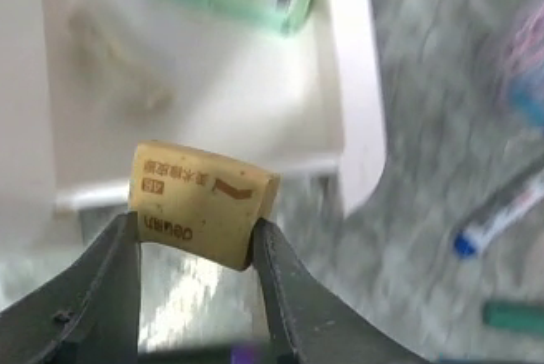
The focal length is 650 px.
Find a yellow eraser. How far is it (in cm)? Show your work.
Location: (199, 201)
Edge pixels: (131, 182), (256, 221)
Span in pixels = √((256 - 131)² + (221 - 182)²) = 131 px
Real span ≈ 3.0 cm
Distance = focal length × real span / span in pixels = 650 × 3.0 / 131 = 14.9 cm
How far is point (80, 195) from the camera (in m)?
0.23
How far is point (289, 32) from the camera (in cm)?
28.9
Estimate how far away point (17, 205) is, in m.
0.20
